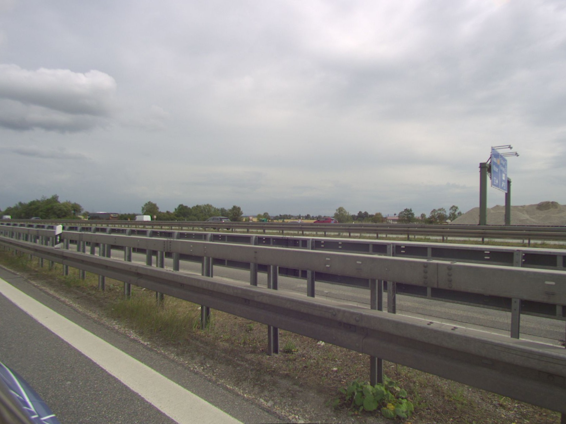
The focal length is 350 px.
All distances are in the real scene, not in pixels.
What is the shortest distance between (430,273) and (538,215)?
79.3 meters

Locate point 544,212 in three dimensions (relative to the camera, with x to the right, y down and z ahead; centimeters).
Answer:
(5440, 8, 7102)

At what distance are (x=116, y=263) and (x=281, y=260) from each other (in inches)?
211

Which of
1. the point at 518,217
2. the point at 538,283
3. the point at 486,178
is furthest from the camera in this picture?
the point at 518,217

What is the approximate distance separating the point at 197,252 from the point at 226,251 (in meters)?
1.22

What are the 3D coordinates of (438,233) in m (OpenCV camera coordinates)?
(8.45, 1.12, 18.81)

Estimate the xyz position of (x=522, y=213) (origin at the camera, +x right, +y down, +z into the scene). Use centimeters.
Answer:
(5100, 36, 7284)

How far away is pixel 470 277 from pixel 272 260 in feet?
20.0

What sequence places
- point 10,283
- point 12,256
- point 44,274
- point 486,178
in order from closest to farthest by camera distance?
point 10,283
point 44,274
point 12,256
point 486,178

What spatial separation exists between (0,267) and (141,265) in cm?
437

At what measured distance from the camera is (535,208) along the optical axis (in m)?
73.0

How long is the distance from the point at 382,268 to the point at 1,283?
9617mm

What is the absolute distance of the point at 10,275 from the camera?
9.45m

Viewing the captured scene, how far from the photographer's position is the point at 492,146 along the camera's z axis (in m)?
35.5

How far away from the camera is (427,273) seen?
8908 mm

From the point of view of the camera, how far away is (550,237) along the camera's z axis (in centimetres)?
1542

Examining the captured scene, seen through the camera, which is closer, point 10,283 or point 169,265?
point 10,283

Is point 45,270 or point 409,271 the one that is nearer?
point 409,271

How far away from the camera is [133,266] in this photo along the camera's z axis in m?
10.8

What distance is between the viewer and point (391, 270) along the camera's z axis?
31.1ft

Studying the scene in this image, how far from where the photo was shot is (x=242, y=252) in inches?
569

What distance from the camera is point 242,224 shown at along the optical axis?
3000 centimetres

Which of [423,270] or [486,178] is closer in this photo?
[423,270]
